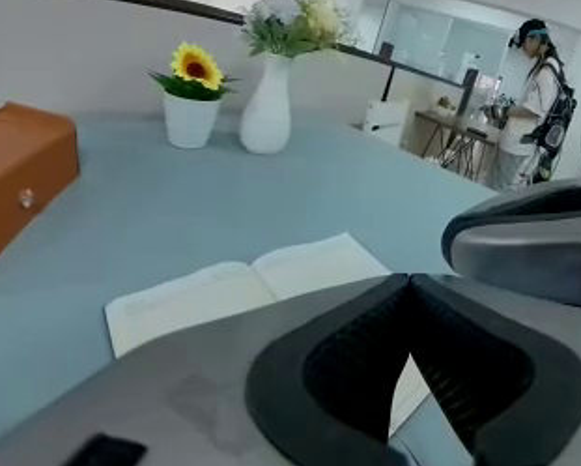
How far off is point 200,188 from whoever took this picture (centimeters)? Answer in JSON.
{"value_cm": 44.3}

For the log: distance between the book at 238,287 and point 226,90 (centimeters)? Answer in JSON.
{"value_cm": 38.1}

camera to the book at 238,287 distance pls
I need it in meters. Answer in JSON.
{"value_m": 0.300}

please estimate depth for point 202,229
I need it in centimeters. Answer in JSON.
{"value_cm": 37.3}

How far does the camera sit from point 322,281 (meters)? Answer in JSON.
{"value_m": 0.331}

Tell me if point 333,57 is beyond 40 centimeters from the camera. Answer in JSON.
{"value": true}

